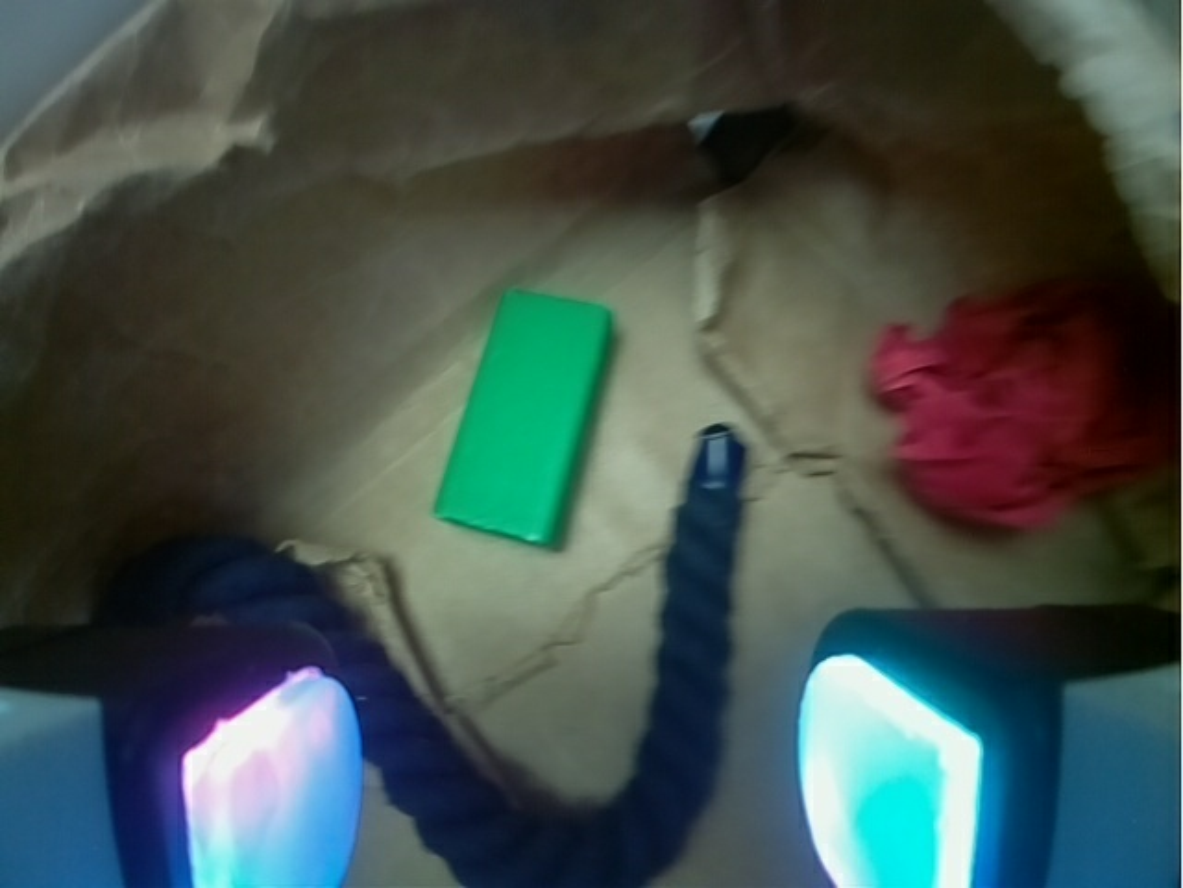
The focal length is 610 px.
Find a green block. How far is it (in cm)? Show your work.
Pixel: (536, 389)
Endpoints: (495, 531), (556, 299)
Apparent span = sqrt((556 - 495)^2 + (531 - 299)^2) = 240 px
Actual span: about 5.9 cm
Depth = focal length * actual span / apparent span = 610 * 5.9 / 240 = 15.0 cm
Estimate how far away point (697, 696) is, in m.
0.130
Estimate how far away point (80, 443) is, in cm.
11.4
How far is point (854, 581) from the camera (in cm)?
14.1
